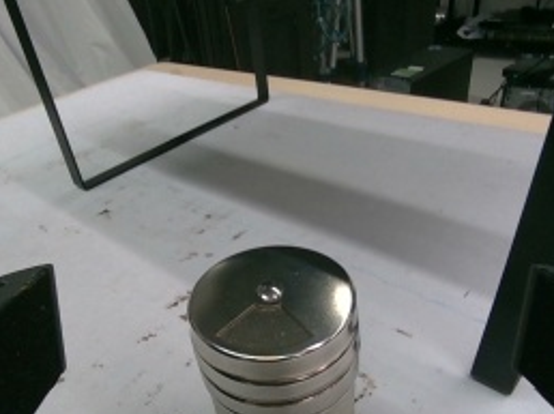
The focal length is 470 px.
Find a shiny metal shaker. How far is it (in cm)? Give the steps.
Location: (271, 303)
Edge pixels: (205, 378), (355, 378)
Apparent size = 355 - 205 = 150 px
True size ≈ 3.5 cm
Depth = focal length × true size / apparent size = 470 × 3.5 / 150 = 11.0 cm
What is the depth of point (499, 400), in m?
0.17
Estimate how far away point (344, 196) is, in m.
0.30
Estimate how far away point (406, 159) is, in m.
0.33
